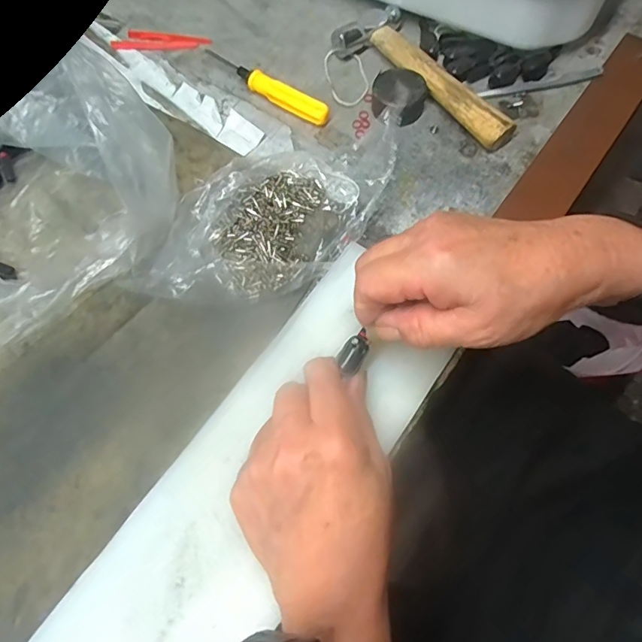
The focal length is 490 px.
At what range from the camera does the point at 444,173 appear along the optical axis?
351 millimetres

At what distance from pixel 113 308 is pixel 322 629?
223 mm

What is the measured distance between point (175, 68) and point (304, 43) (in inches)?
4.23

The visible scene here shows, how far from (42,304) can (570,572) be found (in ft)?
0.934

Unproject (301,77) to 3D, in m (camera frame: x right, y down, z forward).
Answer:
(-0.016, -0.195, 0.394)

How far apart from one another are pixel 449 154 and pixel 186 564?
0.313 meters

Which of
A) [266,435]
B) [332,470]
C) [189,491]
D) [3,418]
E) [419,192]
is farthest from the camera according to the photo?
[419,192]

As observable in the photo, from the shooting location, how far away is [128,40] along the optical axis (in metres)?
0.411

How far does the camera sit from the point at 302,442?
8.56 inches

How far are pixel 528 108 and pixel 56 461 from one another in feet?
1.316

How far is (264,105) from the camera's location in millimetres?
383

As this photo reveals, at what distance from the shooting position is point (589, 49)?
0.396m

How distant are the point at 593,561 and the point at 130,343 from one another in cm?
27.3

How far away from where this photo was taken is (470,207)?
34.1 cm

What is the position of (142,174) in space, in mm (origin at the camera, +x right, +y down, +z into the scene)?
(-116, -96, 322)

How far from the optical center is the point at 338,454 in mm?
212

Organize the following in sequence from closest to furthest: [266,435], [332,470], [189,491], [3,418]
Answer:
[332,470] → [266,435] → [189,491] → [3,418]

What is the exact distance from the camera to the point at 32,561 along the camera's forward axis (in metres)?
0.262

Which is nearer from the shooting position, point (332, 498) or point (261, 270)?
point (332, 498)

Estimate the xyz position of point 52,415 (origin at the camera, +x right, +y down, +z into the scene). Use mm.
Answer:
(-159, 56, 293)

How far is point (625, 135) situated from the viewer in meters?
1.171

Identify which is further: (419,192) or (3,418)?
(419,192)

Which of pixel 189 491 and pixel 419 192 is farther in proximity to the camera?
pixel 419 192
